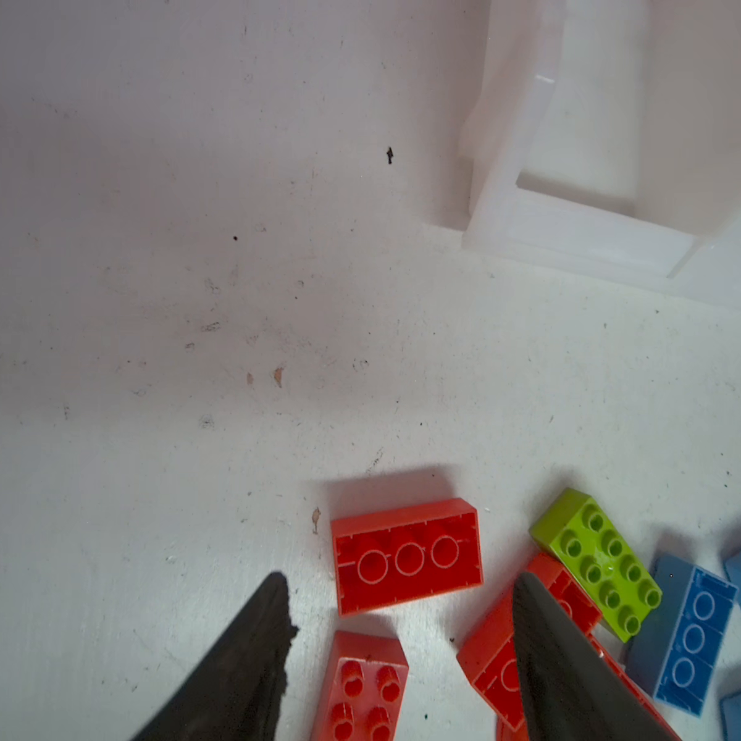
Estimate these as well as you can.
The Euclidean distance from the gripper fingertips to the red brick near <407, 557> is 9 cm.
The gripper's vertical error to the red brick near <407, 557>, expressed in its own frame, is 7 cm down.
